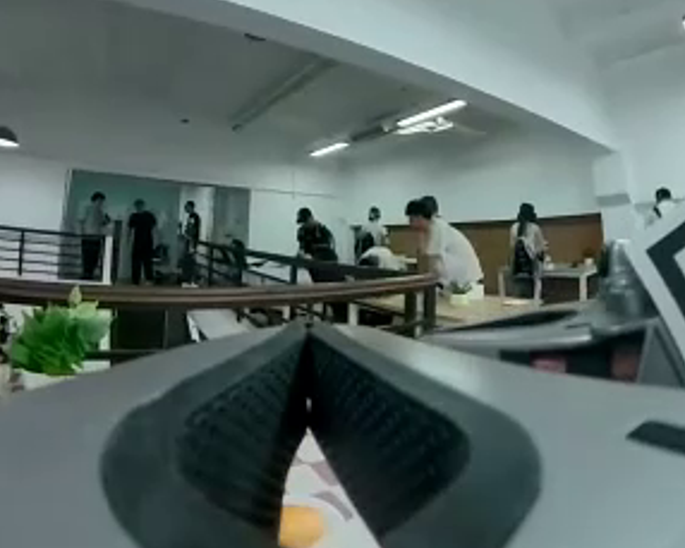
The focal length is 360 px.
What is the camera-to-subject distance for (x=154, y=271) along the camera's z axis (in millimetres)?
5390

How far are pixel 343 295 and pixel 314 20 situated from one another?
1266mm

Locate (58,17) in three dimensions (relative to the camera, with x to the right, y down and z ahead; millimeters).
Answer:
(-2849, -2323, 2293)

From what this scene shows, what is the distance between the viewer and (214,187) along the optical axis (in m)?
5.331

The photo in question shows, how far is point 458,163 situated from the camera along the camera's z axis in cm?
535.3

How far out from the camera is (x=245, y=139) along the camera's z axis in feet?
17.710

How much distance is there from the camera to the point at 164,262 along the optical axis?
541.4 centimetres

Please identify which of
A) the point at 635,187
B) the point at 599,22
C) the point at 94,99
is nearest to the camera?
the point at 599,22

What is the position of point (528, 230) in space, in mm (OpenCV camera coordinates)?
(2069, -382, 3910)

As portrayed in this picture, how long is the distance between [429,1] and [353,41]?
2.605ft

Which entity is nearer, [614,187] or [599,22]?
[599,22]

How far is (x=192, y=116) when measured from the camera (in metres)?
4.976

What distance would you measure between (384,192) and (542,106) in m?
3.455

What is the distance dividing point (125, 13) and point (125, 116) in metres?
2.334

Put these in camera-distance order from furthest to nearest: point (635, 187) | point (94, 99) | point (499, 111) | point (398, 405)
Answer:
1. point (94, 99)
2. point (635, 187)
3. point (499, 111)
4. point (398, 405)

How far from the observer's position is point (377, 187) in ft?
19.296

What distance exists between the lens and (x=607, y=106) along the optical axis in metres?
3.565

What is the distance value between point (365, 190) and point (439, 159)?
1.316m

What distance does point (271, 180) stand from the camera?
565.1 centimetres

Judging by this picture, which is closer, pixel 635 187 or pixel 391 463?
pixel 391 463

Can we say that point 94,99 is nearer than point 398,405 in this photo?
No

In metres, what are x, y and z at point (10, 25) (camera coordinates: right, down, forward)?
(-3.482, -2.283, 2.201)

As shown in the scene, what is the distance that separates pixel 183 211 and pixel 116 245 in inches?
47.63
